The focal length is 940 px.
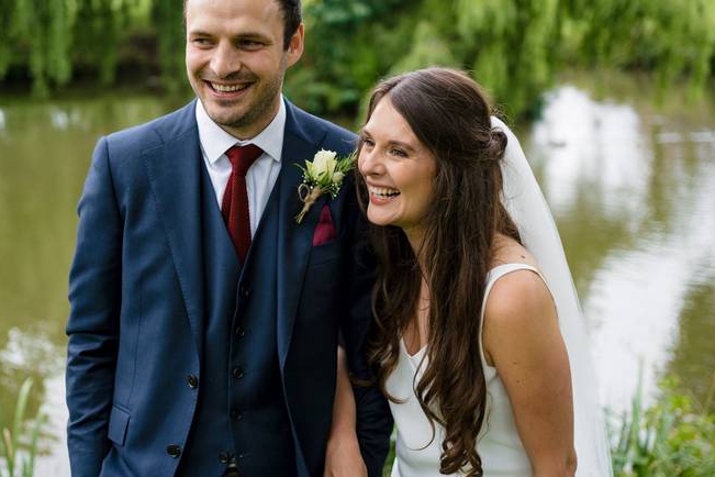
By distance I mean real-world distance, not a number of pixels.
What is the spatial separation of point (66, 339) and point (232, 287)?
490 centimetres

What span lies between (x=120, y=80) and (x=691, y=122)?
33.7 ft

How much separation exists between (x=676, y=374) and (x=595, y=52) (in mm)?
8661

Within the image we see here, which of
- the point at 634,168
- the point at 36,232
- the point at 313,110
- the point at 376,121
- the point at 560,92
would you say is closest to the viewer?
the point at 376,121

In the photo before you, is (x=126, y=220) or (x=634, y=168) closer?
(x=126, y=220)

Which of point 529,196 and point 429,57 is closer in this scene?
point 529,196

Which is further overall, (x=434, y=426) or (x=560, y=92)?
(x=560, y=92)

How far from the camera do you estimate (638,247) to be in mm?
8930

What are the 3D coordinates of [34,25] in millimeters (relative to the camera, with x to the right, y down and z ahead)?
(-4086, -2690, 11686)

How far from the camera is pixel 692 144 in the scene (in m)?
13.8

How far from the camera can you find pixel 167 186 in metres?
2.00

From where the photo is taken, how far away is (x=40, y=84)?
1200cm

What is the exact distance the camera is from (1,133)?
12.8 metres

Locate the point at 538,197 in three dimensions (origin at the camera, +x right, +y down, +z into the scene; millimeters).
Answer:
(415, -95, 2175)

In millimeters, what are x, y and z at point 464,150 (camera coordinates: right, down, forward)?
(221, -184, 1969)

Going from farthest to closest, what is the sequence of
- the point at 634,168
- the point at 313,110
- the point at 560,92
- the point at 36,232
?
the point at 560,92, the point at 313,110, the point at 634,168, the point at 36,232

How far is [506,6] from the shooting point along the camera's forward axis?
12448 millimetres

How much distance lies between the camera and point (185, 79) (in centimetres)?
1602

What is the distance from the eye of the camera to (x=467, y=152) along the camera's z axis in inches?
77.7

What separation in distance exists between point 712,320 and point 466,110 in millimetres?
5782

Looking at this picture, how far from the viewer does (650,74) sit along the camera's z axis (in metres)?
21.8

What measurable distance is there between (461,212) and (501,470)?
570 millimetres

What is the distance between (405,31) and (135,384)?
12.6m
